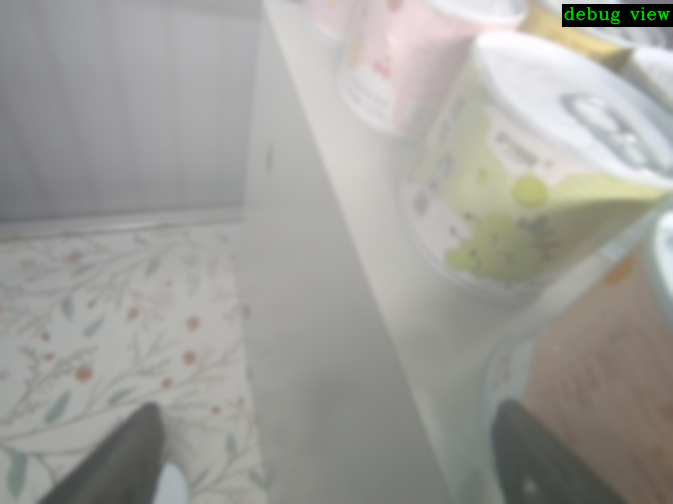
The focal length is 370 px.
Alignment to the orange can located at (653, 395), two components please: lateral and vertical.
Right by 6 centimeters, up by 3 centimeters
